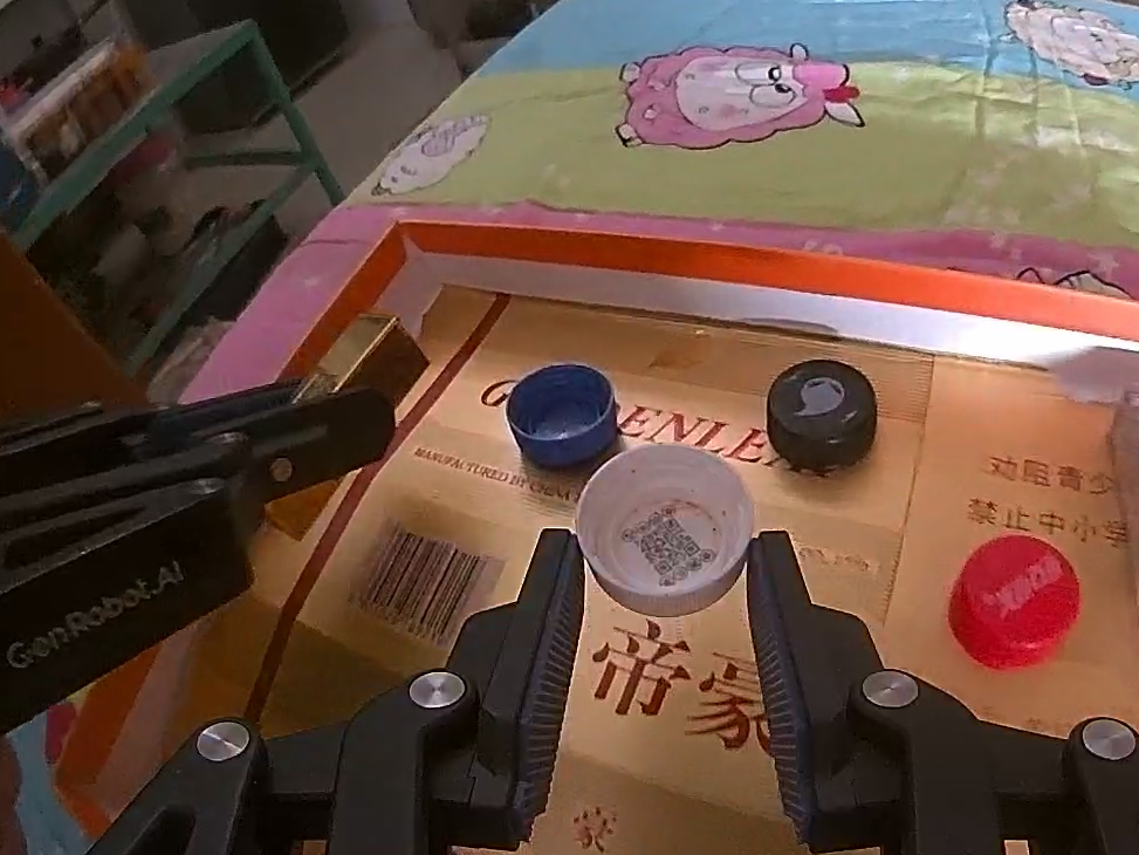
### With x set to the red cap seen at (1011, 599)'s center column, would img[:, x:] contain the blue cap seen at (560, 416)'s center?
no

### Keeping the blue cap seen at (560, 416) visible while masking the red cap seen at (1011, 599), from which side of the image should a card slide in: right or left?
right

### To move the gold case seen at (372, 350) off the picture by the shortest route, should it be slid left or right?
left

### Sorting items by how far they are from the camera, closest first, does the blue cap seen at (560, 416) come after the red cap seen at (1011, 599)?
yes

